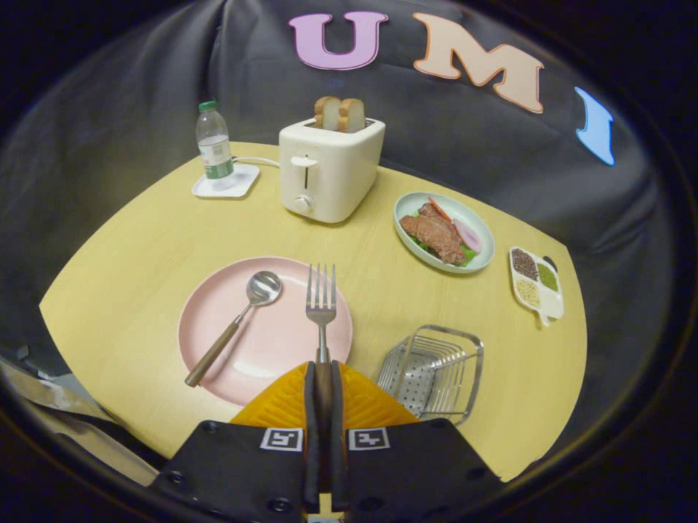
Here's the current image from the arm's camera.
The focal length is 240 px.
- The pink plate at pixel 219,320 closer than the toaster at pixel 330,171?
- Yes.
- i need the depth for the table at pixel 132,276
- 27.9 centimeters.
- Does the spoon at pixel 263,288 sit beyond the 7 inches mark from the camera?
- Yes.
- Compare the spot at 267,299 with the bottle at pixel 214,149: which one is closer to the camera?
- The spot at 267,299.
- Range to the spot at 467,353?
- 28.4 centimeters.
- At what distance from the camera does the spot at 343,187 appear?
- 33.8 centimeters.
